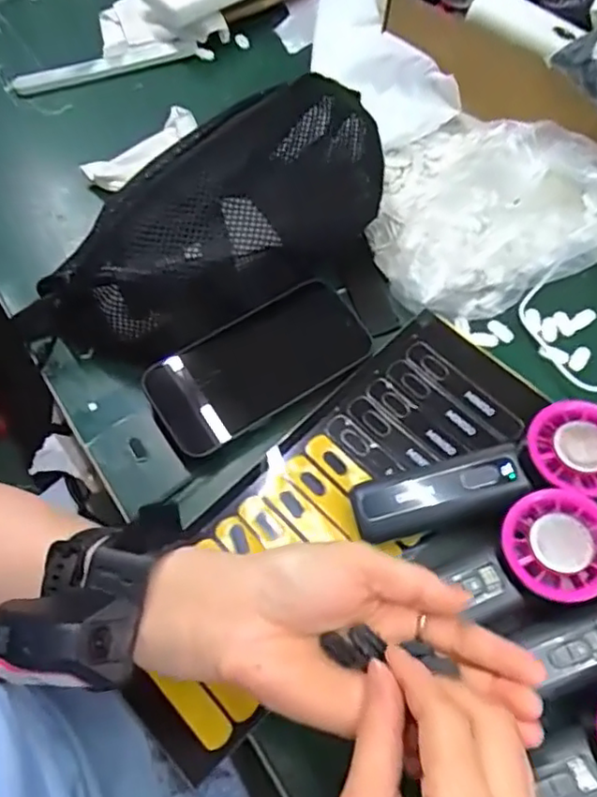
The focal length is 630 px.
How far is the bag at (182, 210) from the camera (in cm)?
43.4
